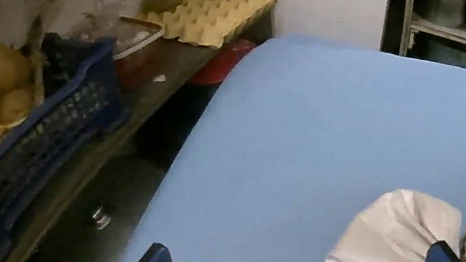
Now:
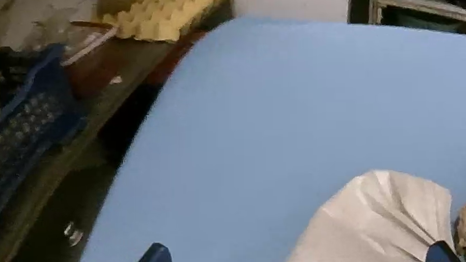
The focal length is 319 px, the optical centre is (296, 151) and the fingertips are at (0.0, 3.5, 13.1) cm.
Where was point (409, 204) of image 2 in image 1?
[427, 219]
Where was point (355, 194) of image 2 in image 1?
[385, 207]
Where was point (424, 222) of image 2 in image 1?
[437, 235]
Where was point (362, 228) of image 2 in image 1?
[387, 234]
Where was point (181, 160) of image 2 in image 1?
[232, 163]
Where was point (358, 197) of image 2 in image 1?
[387, 210]
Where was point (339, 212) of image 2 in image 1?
[371, 220]
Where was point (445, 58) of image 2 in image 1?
out of view
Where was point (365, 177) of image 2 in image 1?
[394, 194]
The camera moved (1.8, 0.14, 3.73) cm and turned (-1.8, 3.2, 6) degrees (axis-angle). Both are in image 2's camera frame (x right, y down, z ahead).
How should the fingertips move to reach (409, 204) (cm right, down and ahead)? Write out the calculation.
Same point in image 1: (427, 219)
Lens distortion: too large to triangulate
Estimated depth ~ 16.4 cm
Right of the camera ~ 6.2 cm
Down from the camera ~ 2.9 cm
Offset = (right, down, depth) - fingertips = (6.2, 2.9, 16.4) - (0.0, 3.5, 13.1) = (6.2, -0.6, 3.3) cm
Is that point where the fingertips would close? no
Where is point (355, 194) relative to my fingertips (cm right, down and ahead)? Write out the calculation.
Same point in image 1: (385, 207)
Lens distortion: too large to triangulate
Estimated depth ~ 16.5 cm
Right of the camera = (x - centre x) * depth / focal length = (355 - 296) * 16.5 / 319 = 3.1 cm
Down from the camera = (y - centre y) * depth / focal length = (194 - 151) * 16.5 / 319 = 2.2 cm
Offset = (right, down, depth) - fingertips = (3.1, 2.2, 16.5) - (0.0, 3.5, 13.1) = (3.1, -1.3, 3.4) cm
Is that point where the fingertips would close? no
